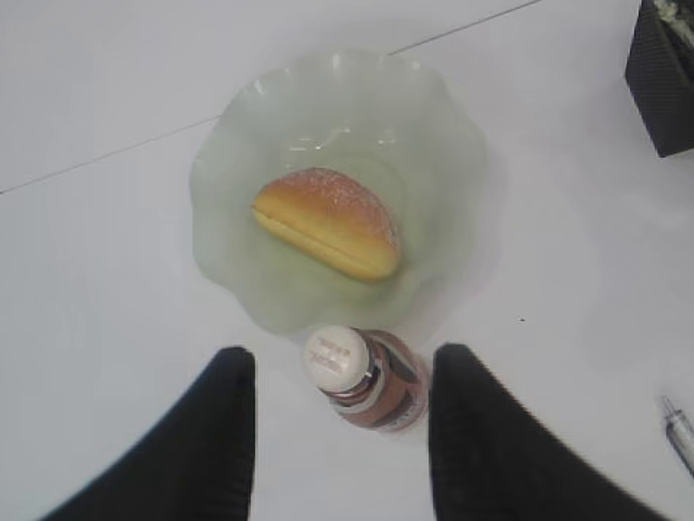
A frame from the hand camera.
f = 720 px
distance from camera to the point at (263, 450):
20 inches.
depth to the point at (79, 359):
23 inches.
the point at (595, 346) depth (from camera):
19 inches.
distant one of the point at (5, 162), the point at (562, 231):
The point at (5, 162).
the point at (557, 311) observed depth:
19 inches.
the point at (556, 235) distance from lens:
20 inches.
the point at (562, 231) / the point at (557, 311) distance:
2 inches.
